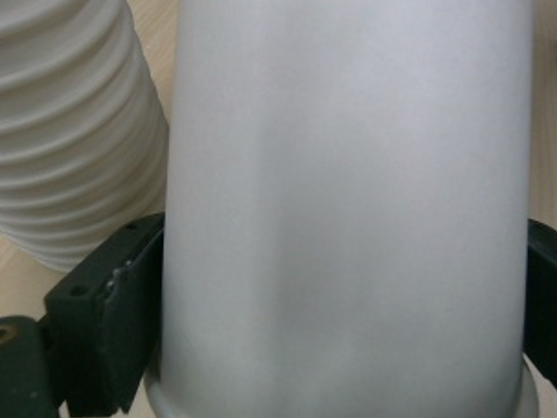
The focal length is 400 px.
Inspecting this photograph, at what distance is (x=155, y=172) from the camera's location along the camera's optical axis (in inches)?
6.93

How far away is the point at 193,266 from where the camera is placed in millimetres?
68

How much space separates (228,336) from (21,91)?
89 millimetres

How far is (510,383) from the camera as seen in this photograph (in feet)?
0.226

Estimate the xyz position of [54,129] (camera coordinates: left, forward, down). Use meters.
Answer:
(0.067, 0.120, -0.024)

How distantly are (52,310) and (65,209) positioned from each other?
0.315ft

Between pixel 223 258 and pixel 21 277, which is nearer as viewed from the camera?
pixel 223 258

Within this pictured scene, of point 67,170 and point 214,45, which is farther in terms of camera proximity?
point 67,170

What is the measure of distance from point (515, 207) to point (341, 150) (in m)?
0.033

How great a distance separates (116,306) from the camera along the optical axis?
0.224 ft

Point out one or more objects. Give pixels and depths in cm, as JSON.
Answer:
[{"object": "cup", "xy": [342, 197], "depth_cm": 5.7}]

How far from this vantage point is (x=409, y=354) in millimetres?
60

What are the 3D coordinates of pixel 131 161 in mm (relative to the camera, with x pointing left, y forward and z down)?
(57, 155, -18)

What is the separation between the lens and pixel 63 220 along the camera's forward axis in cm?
15.3

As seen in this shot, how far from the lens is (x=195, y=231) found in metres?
0.067

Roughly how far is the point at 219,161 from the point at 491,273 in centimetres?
4.7

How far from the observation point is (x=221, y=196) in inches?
2.49

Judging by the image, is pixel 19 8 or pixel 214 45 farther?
pixel 19 8
